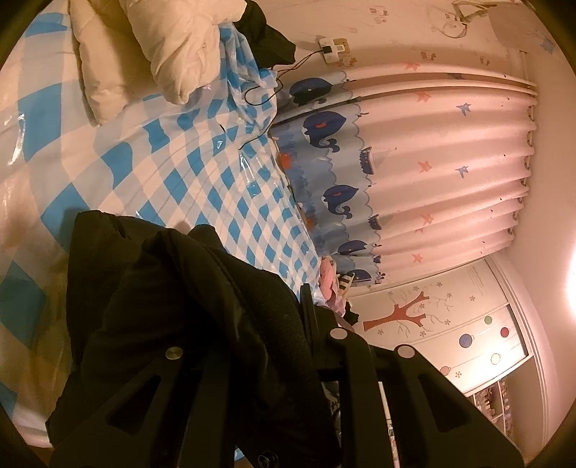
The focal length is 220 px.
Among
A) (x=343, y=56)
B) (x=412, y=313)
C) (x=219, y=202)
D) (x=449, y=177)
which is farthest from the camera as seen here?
(x=412, y=313)

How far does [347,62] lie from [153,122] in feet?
3.369

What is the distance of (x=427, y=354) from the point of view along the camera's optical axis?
4.531 ft

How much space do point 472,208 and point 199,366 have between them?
1806mm

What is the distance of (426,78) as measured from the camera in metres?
0.741

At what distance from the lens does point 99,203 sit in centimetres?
17.8

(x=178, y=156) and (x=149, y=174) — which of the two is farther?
(x=178, y=156)

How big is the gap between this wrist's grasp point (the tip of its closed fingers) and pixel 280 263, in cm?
73.3

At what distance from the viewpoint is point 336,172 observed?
1160mm

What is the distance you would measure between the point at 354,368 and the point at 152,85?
28.7 centimetres

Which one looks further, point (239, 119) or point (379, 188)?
point (379, 188)

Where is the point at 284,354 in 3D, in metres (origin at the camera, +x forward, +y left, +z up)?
(0.065, 0.001, -0.038)

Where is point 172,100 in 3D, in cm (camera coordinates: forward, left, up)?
(16.6, 10.9, 13.1)

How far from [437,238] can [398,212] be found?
18.50 inches

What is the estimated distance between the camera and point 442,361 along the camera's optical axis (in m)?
1.278

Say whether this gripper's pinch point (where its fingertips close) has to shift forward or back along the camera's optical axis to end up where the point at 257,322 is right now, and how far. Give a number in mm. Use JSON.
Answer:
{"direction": "back", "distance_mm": 59}

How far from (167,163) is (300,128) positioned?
2.619 ft

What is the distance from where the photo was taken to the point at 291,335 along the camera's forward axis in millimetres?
70

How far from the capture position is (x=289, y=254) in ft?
3.124

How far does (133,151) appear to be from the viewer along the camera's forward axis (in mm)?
236

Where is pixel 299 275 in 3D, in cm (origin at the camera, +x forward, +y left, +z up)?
(101.5, -6.3, -18.4)

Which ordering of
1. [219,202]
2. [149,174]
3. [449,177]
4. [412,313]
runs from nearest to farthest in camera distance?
1. [149,174]
2. [219,202]
3. [449,177]
4. [412,313]

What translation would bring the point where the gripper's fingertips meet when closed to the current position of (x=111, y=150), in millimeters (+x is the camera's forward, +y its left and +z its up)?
(57, 206, 136)

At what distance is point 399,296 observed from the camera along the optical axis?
184.4 cm

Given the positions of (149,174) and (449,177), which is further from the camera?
(449,177)

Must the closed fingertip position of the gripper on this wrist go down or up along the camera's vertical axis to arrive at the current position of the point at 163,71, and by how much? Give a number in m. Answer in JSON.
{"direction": "up", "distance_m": 0.172}

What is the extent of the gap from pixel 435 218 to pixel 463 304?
100.9 centimetres
